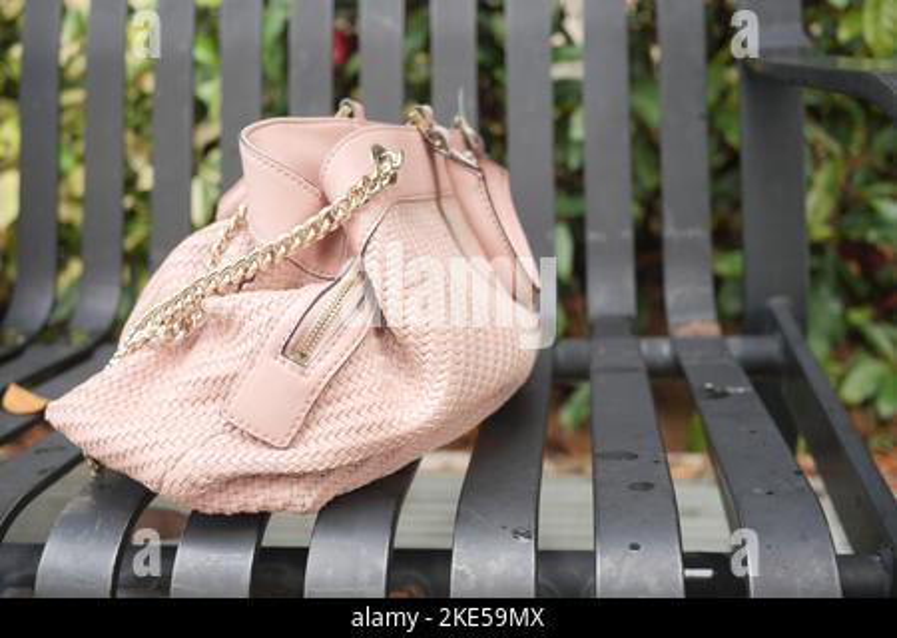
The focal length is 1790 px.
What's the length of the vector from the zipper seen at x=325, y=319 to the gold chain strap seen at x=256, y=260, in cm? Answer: About 9.5 centimetres, straight-line.
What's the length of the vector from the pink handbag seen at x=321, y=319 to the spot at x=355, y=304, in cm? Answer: About 2.9 centimetres, straight-line.
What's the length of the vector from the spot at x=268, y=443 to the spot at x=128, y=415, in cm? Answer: About 10.4 centimetres, straight-line.
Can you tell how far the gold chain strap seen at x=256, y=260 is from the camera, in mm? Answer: That's 1288 millimetres.
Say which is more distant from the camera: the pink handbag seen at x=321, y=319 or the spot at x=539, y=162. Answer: The spot at x=539, y=162, by depth.
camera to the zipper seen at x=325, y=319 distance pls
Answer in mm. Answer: 1223 millimetres, roughly.
